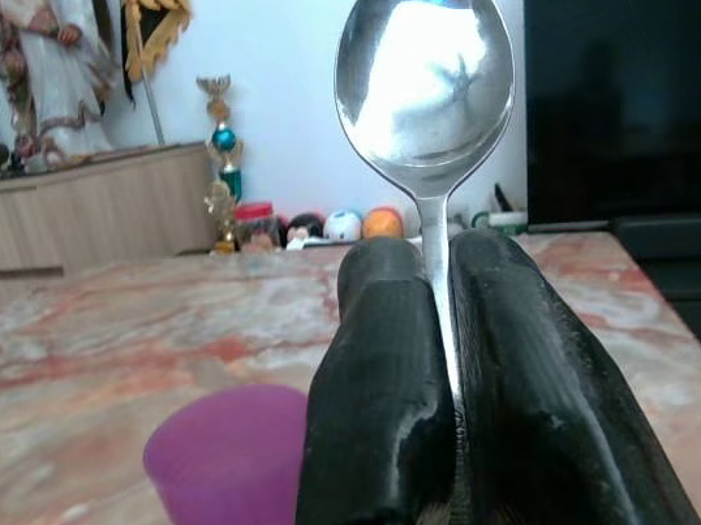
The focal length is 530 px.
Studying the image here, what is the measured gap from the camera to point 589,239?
0.713 meters

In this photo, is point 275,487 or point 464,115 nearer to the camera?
point 464,115

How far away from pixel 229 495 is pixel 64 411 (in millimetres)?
315

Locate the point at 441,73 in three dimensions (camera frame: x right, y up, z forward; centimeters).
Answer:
(1.9, 4.1, 11.2)

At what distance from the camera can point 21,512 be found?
32.7 centimetres

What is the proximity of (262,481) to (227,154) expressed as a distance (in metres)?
1.330

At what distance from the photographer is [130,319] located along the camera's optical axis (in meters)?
0.645

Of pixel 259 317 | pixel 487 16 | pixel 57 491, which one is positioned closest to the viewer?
pixel 487 16

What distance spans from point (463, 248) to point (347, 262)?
0.071ft

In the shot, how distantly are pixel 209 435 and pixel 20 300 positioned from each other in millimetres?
716

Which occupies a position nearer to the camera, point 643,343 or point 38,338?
point 643,343

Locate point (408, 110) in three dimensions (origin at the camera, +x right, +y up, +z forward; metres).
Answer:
(0.013, 0.033, 0.113)

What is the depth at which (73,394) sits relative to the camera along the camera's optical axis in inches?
18.60

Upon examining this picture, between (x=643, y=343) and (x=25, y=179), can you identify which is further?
(x=25, y=179)

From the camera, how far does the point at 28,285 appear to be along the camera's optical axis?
1.041 metres

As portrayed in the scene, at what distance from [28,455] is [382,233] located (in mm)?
1010

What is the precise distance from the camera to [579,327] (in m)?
0.070

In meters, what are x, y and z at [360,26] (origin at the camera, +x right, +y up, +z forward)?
(0.002, 0.051, 0.114)

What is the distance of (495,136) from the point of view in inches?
4.38

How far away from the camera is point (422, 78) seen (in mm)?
112

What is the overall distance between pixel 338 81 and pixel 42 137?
4.519 ft

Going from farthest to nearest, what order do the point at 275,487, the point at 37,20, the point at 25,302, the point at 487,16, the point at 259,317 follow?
the point at 37,20, the point at 25,302, the point at 259,317, the point at 275,487, the point at 487,16

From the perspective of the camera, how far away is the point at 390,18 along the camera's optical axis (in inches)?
4.41
